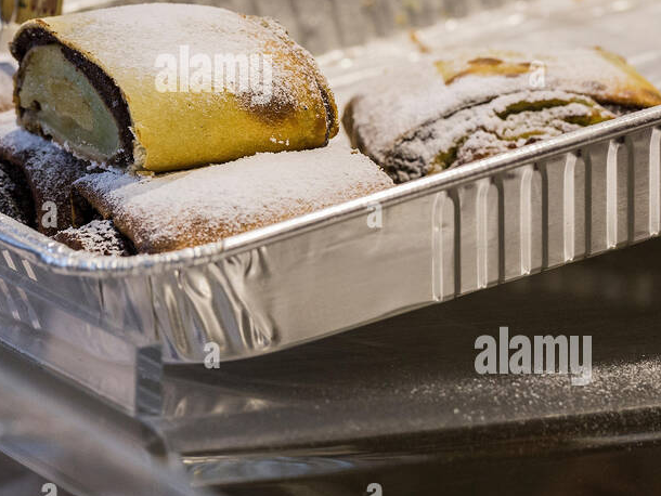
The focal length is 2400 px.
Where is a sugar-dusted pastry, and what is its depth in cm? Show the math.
Position in the image: (489, 104)
Edges: (348, 129), (644, 79)
Span in pixels = √((644 − 348)² + (129 − 79)²) = 300 px
Physical span ≈ 10.4 cm
Depth = focal length × physical span ÷ span in pixels = 2400 × 10.4 ÷ 300 = 83.2 cm
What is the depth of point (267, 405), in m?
0.73
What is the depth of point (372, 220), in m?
0.72
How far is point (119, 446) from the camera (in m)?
0.72
